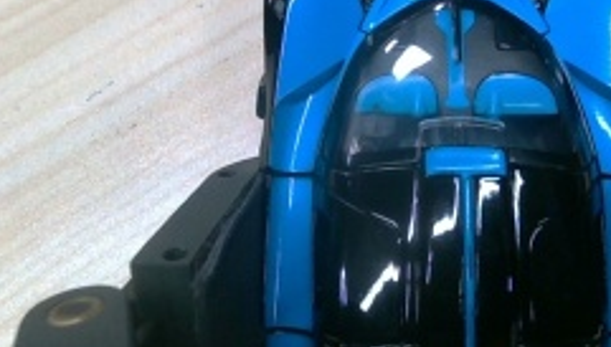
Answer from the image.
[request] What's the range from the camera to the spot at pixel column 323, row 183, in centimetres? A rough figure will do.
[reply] 8cm.
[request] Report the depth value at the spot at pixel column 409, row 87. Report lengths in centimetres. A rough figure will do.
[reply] 8cm.
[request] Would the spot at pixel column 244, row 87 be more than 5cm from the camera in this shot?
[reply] Yes.
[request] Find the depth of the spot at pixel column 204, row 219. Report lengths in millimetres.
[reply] 76mm.
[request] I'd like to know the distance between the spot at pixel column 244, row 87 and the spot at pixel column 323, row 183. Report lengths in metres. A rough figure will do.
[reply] 0.05m.
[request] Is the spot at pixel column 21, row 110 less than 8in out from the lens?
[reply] Yes.
